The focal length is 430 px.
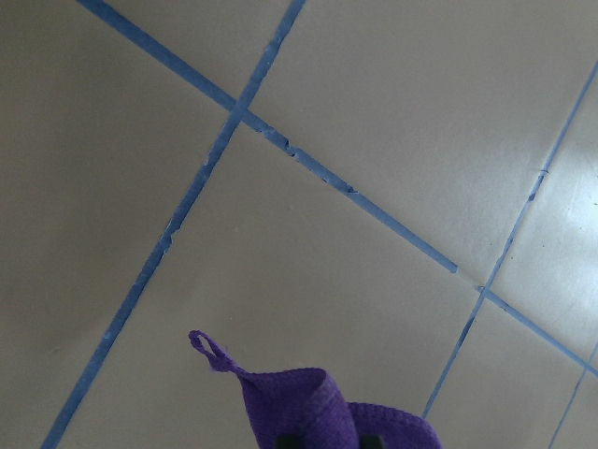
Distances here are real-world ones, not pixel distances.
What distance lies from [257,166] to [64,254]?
14.7 cm

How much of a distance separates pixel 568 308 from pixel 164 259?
0.648 meters

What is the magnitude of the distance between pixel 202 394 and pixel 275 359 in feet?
0.227

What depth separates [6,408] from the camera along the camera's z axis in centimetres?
27.9

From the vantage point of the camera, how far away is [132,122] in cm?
28.4

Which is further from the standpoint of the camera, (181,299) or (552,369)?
(552,369)

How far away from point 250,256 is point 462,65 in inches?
11.44

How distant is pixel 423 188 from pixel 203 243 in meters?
0.238

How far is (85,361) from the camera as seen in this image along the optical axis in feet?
0.984

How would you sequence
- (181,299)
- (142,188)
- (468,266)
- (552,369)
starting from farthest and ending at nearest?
(552,369) → (468,266) → (181,299) → (142,188)

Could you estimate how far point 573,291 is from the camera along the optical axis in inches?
26.86

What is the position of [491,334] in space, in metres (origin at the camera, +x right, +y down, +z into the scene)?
(0.256, 0.142, 0.577)

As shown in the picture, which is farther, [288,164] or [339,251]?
[339,251]

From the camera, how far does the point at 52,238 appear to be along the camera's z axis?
0.273 meters

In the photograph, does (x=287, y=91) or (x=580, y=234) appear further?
(x=580, y=234)

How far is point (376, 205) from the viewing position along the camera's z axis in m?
0.415

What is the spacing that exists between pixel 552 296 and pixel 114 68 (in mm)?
652

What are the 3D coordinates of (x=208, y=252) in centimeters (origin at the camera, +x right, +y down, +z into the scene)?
(-6.9, 1.9, 33.2)

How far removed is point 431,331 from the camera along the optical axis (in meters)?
0.503

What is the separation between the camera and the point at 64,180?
0.270 meters

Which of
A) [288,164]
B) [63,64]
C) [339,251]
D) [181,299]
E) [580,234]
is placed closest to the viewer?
[63,64]

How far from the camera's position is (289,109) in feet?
1.128

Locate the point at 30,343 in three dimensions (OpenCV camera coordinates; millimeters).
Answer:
(-173, 75, 279)
